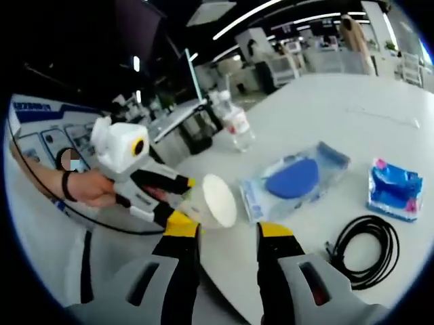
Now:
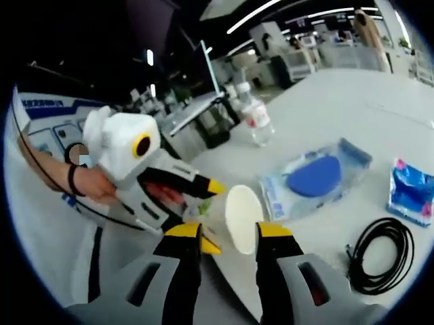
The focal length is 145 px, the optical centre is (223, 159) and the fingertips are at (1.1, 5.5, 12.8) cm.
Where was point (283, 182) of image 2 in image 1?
[262, 185]
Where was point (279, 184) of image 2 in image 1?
[258, 187]
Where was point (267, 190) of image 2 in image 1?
[246, 193]
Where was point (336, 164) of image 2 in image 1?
[314, 167]
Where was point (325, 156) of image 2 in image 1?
[303, 159]
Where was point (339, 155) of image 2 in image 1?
[317, 158]
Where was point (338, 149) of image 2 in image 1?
[316, 152]
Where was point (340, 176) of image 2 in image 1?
[318, 177]
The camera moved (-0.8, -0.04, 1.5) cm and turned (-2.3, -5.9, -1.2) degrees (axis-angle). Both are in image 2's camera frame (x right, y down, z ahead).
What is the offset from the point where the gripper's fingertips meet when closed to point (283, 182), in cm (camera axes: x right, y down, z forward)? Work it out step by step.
Match in image 1: (262, 185)
Lens distortion: small
Without the rotation = (262, 185) rotated by (2.3, 5.9, 1.2) degrees = (278, 181)
Disparity in x = 278 - 283 = -5 px, too small to triangulate
Estimated depth ≈ 25.2 cm
Right of the camera ≈ 11.1 cm
Down from the camera ≈ 4.4 cm
From the fingertips = (right, down, depth) - fingertips = (11.1, 4.4, 25.2) - (1.1, 5.5, 12.8) = (10.0, -1.1, 12.4) cm
Between the fingers? no
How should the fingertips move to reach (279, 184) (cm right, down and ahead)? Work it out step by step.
Match in image 1: (258, 187)
Lens distortion: small
Without the rotation = (258, 187) rotated by (2.3, 5.9, 1.2) degrees = (273, 183)
Disparity in x = 273 - 279 = -6 px, too small to triangulate
Estimated depth ≈ 25.1 cm
Right of the camera ≈ 10.2 cm
Down from the camera ≈ 4.7 cm
From the fingertips = (right, down, depth) - fingertips = (10.2, 4.7, 25.1) - (1.1, 5.5, 12.8) = (9.1, -0.8, 12.3) cm
Between the fingers? no
